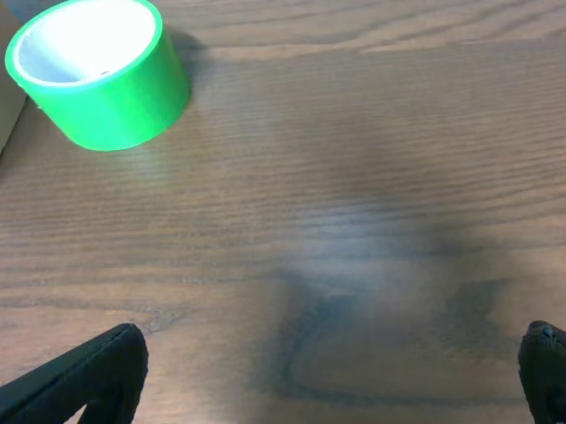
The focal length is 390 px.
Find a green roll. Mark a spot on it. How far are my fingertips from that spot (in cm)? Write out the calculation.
Where the fingertips would meet: at (328, 354), depth ≈ 9.5 cm
Green roll: at (92, 61), depth ≈ 26.8 cm
Ahead = object depth - fingertip depth = 26.8 - 9.5 = 17.3 cm
Right of the fingertips ≈ -16.5 cm
Down from the fingertips ≈ -14.1 cm
Total distance = √(ahead² + right² + down²) = √(17.3² + (-16.5)² + (-14.1)²) = 27.8 cm
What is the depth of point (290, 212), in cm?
21.7
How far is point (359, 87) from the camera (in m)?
0.264
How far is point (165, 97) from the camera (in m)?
0.236
